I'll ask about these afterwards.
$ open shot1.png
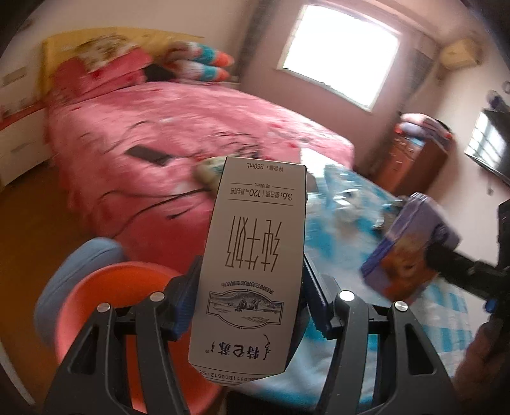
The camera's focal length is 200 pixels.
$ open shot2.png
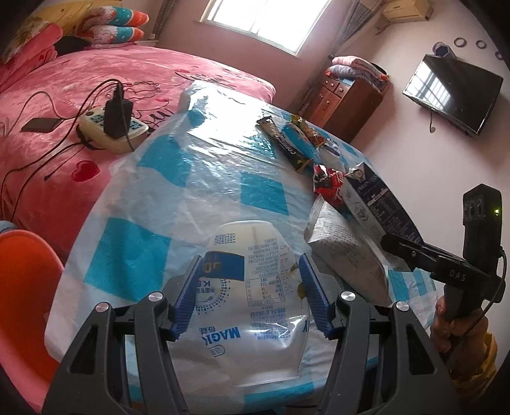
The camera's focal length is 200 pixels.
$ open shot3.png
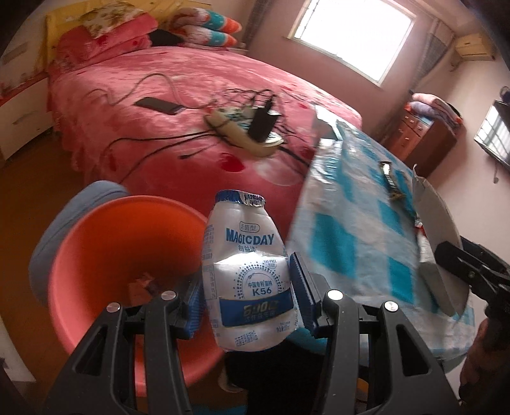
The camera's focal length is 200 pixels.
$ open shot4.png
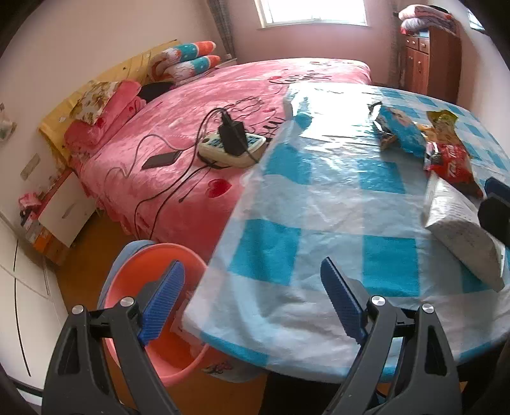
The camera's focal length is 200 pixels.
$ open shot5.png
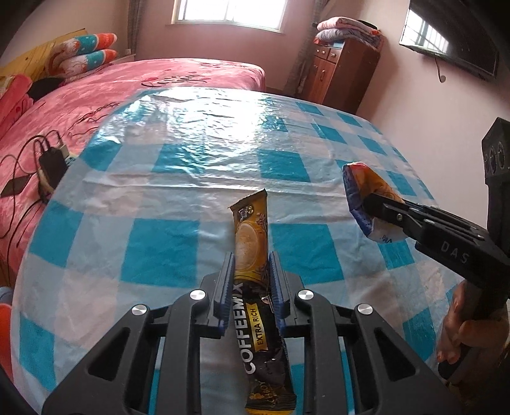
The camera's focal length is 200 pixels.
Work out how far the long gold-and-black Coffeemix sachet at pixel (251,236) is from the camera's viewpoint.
~125mm
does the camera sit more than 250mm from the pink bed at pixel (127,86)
yes
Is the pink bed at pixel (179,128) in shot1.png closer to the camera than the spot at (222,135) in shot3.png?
no
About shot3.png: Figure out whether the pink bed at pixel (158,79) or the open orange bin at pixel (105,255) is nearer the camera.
the open orange bin
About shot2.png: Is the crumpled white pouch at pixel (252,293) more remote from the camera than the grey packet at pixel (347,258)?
no
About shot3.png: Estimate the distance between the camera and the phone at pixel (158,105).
~419mm
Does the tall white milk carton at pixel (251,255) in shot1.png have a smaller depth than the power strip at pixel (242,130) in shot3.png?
yes
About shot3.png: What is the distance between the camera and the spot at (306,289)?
~83mm
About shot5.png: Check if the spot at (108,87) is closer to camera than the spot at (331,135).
no
